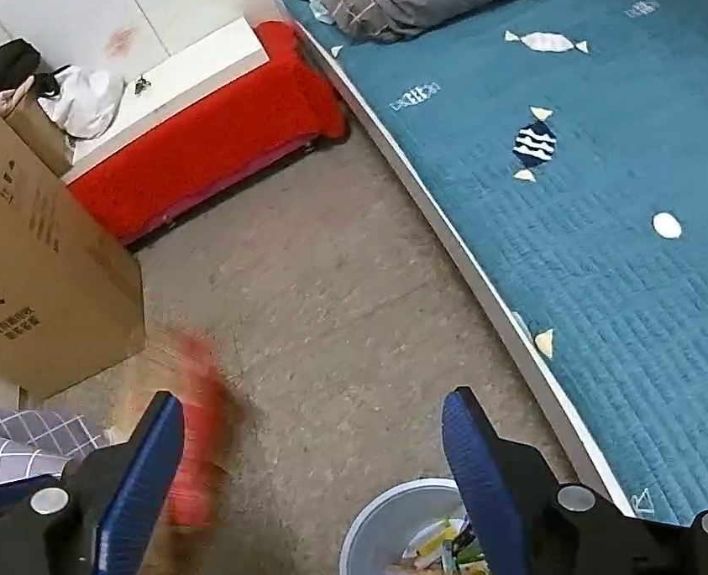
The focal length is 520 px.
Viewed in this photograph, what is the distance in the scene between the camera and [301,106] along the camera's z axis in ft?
4.508

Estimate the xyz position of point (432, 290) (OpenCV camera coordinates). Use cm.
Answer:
(17.9, 0.8, 116.4)

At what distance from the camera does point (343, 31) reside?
997mm

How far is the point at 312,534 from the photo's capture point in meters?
0.939

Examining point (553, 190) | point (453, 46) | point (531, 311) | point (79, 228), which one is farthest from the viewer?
point (79, 228)

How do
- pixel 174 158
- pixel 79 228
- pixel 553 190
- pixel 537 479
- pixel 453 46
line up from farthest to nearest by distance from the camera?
pixel 174 158, pixel 79 228, pixel 453 46, pixel 553 190, pixel 537 479

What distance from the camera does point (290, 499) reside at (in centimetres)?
99.4

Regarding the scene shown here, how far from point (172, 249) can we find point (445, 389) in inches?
37.58

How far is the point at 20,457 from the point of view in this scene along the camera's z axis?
0.374 meters

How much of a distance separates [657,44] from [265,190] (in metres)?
1.149

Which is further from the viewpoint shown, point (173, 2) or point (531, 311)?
point (173, 2)

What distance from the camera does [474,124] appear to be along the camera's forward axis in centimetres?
79.9

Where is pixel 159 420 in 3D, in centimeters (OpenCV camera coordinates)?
(-4.0, 2.8, 10.1)

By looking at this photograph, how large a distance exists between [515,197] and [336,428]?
2.007 ft

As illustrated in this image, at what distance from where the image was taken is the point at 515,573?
0.072 metres

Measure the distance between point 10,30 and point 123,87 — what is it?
1.411ft

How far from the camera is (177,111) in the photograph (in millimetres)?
1287

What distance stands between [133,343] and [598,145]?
3.980 feet

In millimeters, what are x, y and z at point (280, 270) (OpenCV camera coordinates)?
(-190, -44, 1343)

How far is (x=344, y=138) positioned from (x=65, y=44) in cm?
93.9

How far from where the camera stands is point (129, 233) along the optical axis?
1.466 m

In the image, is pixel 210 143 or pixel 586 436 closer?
pixel 586 436

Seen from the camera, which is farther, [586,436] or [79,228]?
[79,228]
